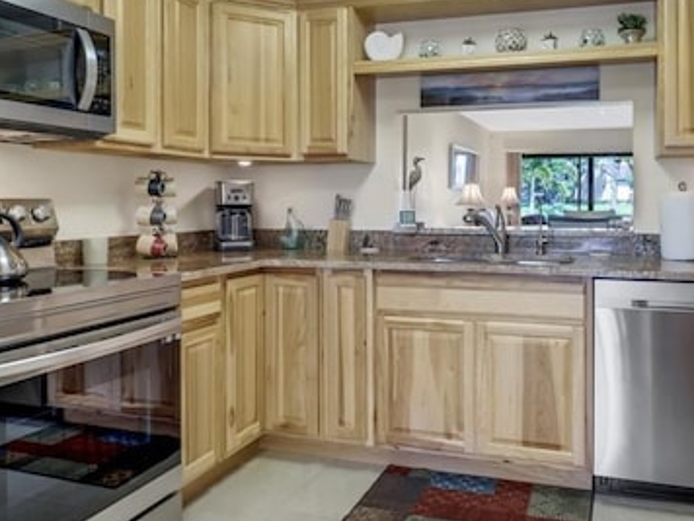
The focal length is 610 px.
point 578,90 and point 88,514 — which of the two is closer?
point 88,514

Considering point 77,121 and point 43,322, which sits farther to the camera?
point 77,121

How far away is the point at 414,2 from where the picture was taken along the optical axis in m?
2.90

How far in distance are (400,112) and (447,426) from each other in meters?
1.64

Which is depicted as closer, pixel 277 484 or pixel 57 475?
pixel 57 475

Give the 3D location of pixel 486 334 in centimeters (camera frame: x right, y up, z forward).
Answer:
(59, -31, 254)

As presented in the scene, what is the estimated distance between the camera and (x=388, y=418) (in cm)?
276

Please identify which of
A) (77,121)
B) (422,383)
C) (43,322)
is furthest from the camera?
(422,383)

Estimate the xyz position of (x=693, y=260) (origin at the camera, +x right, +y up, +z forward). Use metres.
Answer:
(1.55, 0.00, 2.54)

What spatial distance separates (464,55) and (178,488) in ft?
7.41

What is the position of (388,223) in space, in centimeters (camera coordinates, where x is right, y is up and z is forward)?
(24, 20, 333)

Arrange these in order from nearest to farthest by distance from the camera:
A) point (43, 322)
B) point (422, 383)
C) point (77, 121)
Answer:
point (43, 322)
point (77, 121)
point (422, 383)

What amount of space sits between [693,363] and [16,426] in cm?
220

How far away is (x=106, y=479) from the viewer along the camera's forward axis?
6.78 ft

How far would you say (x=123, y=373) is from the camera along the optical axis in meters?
2.12

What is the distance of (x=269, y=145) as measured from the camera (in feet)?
10.3

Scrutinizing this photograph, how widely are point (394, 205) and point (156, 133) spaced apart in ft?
4.03

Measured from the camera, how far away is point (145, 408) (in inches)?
87.5

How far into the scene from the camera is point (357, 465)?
2864 millimetres

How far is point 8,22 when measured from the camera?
2050 millimetres

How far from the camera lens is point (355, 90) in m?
3.10

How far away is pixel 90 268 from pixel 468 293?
152 cm

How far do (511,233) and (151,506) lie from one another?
1.94m
